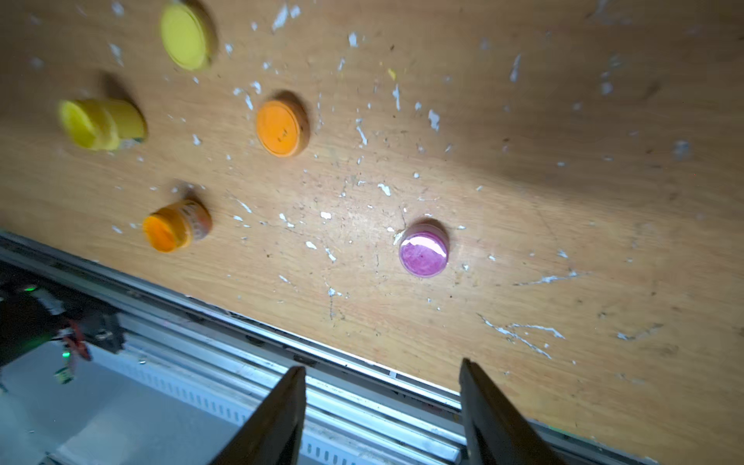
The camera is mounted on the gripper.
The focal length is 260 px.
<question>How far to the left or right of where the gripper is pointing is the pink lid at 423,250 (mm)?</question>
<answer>right by 30</answer>
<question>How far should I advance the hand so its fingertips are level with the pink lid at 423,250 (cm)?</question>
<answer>8.4</answer>
